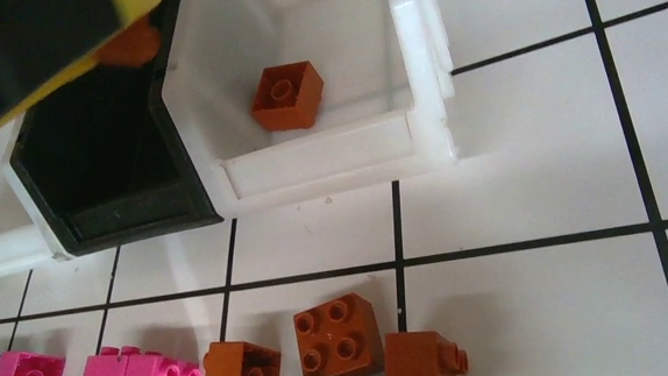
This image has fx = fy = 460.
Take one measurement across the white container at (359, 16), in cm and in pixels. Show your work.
Real size ≈ 12.9 cm
Edge pixels: (163, 87), (449, 79)
Apparent size = √((449 - 163)² + (87 - 79)²) = 286 px
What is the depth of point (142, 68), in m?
0.358
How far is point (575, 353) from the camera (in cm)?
16.6
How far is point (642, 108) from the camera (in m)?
0.185
